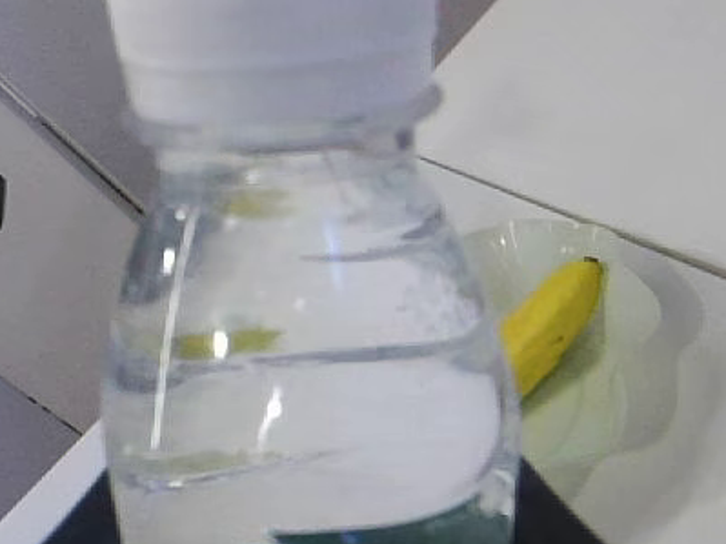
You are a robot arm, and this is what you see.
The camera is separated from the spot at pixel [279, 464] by 0.085 metres.
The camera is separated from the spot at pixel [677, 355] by 0.527 metres.
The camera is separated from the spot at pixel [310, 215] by 0.085 metres.
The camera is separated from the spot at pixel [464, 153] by 0.798 metres.
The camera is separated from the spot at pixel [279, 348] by 0.086 metres.
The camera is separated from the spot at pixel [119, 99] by 1.356 metres.
